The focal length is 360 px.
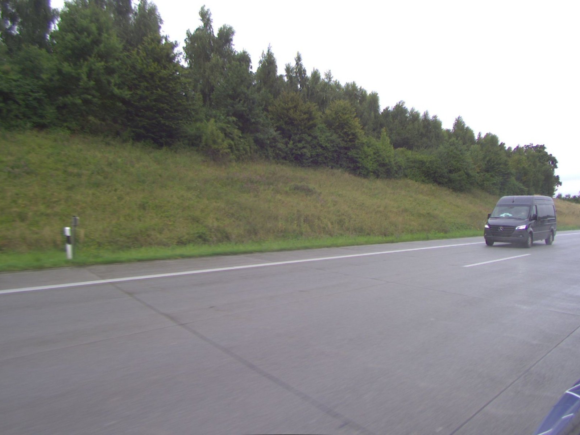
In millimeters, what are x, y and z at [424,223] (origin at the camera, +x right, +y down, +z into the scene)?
(11077, 469, 29670)

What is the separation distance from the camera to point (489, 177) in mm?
59930

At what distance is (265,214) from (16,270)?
1259 centimetres

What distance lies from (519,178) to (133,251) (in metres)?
71.5

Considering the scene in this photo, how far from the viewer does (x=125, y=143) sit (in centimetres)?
2405

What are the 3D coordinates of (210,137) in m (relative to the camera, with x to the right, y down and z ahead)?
(-6.01, -5.80, 26.95)

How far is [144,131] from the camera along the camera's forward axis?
25.1 metres

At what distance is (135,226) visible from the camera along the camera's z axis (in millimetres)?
14997

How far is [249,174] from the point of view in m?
26.9

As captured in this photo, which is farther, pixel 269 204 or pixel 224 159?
pixel 224 159

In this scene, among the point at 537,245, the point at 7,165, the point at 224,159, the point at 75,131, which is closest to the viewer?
the point at 7,165

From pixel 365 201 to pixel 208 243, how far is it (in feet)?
54.8

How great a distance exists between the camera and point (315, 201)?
2544 centimetres

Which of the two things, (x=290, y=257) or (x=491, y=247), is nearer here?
(x=290, y=257)

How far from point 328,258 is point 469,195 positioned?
45654mm

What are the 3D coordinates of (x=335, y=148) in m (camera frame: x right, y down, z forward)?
(4.64, -6.86, 36.88)

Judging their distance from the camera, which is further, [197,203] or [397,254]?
[197,203]

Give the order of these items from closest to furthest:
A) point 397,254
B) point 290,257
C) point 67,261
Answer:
1. point 67,261
2. point 290,257
3. point 397,254

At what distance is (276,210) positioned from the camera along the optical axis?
2180 cm

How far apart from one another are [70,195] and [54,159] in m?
3.92

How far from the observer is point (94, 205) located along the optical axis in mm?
15955

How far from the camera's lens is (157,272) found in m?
8.91

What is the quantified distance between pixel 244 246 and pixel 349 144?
26749 mm
